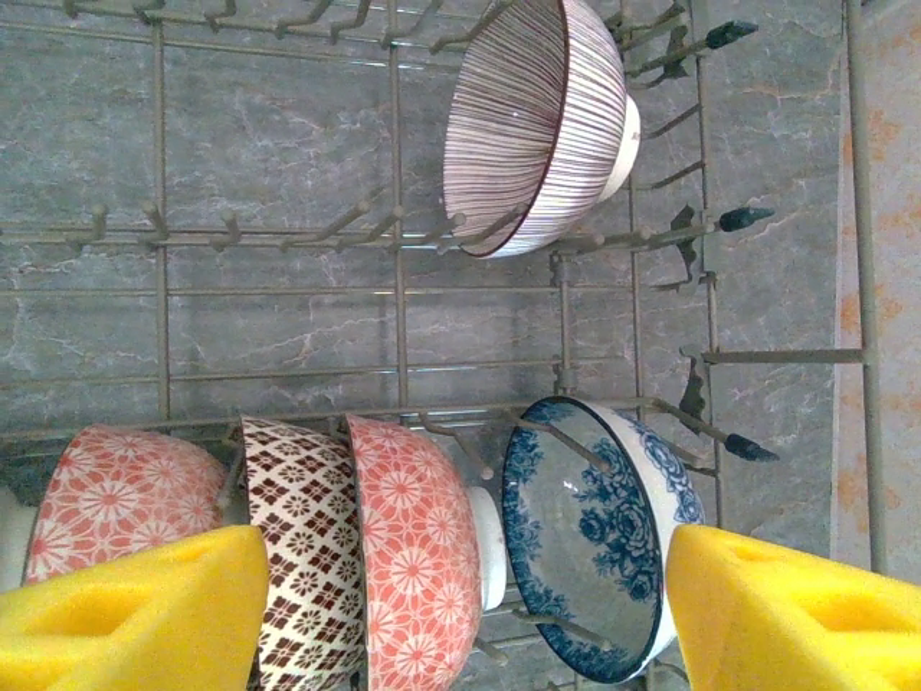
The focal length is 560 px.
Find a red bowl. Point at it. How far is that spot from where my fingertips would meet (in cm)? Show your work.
Where the fingertips would meet: pixel (468, 552), depth ≈ 9.3 cm
Red bowl: pixel (123, 497), depth ≈ 16.3 cm
Forward = object depth - fingertip depth = 16.3 - 9.3 = 7.0 cm
Right of the fingertips ≈ -10.1 cm
Down from the fingertips ≈ 1.0 cm
Straight-line distance = √(forward² + right² + down²) = √(7.0² + (-10.1)² + 1.0²) = 12.3 cm
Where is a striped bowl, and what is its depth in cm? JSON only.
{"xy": [540, 121], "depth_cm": 28.0}
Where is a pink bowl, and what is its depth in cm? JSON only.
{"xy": [419, 547], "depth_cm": 18.0}
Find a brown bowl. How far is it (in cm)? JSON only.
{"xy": [304, 553], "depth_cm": 18.2}
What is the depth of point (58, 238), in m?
0.272
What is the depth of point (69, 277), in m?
0.274
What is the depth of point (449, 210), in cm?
28.5
